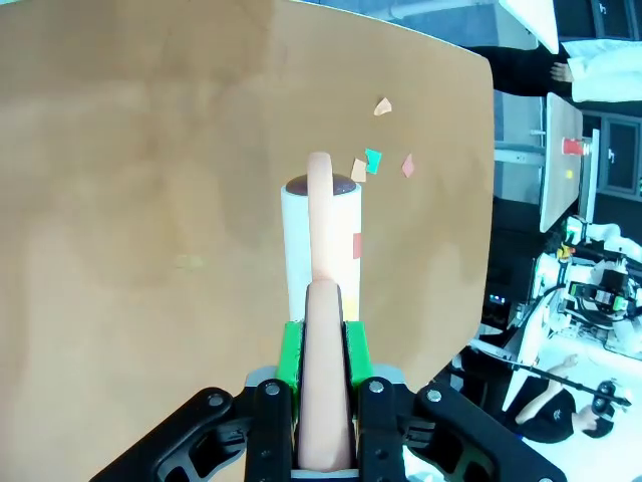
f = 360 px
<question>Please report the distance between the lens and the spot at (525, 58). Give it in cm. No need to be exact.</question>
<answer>Approx. 145 centimetres</answer>
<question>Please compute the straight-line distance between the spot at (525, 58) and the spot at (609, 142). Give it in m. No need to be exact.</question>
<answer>Approx. 2.78 metres</answer>
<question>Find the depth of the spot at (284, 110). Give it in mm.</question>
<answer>Approx. 303 millimetres</answer>
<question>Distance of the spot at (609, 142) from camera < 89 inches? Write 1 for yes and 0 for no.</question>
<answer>0</answer>
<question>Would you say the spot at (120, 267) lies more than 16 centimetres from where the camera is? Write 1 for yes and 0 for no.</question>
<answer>1</answer>
